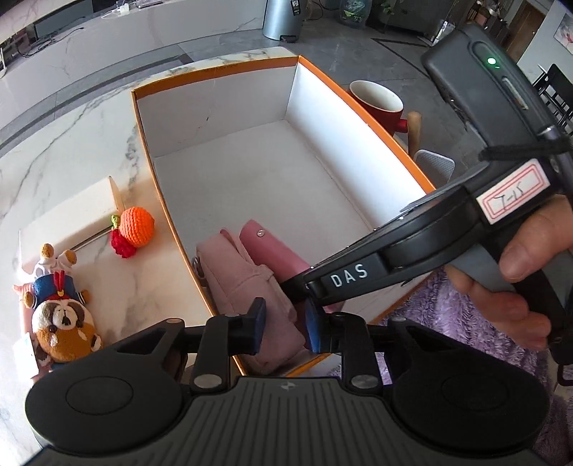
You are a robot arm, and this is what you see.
Prompt: Seen from the camera, which is farther off, the orange-rimmed white box at (216, 71) or pixel (331, 64)? Return JSON.
Response: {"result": "pixel (331, 64)"}

Prompt: Depth reading at the grey stand at (435, 167)? Measure in m. Return JSON.
Response: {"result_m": 0.275}

Prompt: Of the cream board at (68, 212) and the purple fuzzy cloth at (448, 315), which is a longer way from the camera? Return JSON.
Response: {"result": "cream board"}

Prompt: What's the 3D distance pixel (170, 270) to the cream board at (68, 212)? Measure in m. Return JSON.
Response: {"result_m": 0.145}

Prompt: What is the depth value of pixel (385, 279)? Measure in m. Return JSON.
Response: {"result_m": 0.097}

Prompt: what is distance of pixel (170, 270) to the camera
Measure in m. Return JSON.
Response: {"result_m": 0.253}

Prompt: please estimate depth for pixel (387, 86)
Measure in m. Return JSON.
Response: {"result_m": 1.275}

Prompt: Hey, which is nearer the camera, pixel (405, 272) or pixel (135, 163)? Return JSON.
Response: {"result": "pixel (405, 272)"}

